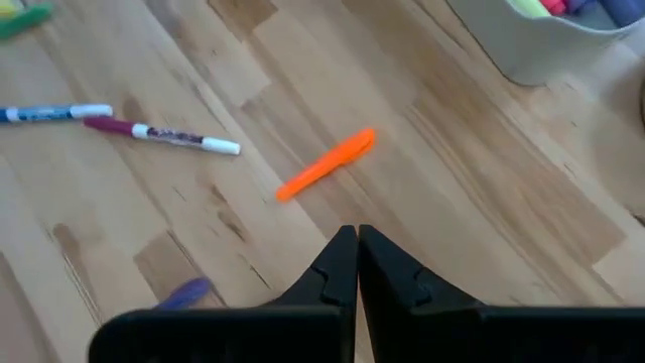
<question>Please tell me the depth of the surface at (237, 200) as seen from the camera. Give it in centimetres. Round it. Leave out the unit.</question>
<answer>26</answer>
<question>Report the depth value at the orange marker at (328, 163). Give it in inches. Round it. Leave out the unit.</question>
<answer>10</answer>
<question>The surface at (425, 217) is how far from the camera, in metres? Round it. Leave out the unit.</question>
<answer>0.24</answer>
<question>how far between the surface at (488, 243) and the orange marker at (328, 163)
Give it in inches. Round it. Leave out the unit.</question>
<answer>5</answer>
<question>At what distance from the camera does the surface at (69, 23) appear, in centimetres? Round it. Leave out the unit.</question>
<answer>30</answer>
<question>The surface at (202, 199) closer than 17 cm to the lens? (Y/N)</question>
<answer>N.</answer>
